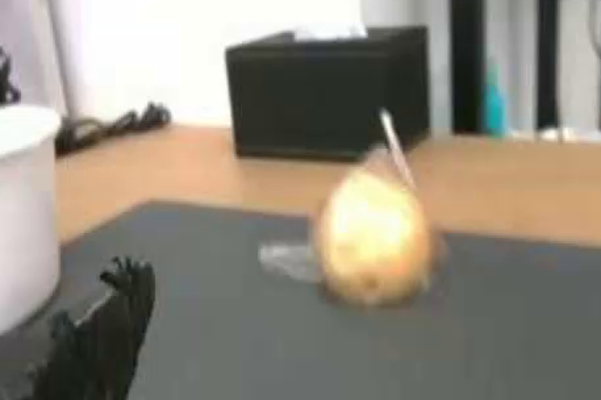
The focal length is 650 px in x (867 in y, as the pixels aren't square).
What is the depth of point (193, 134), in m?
0.870
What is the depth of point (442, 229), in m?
0.521
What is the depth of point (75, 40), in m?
0.984
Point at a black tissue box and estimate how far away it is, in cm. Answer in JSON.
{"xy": [309, 96], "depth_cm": 68.5}
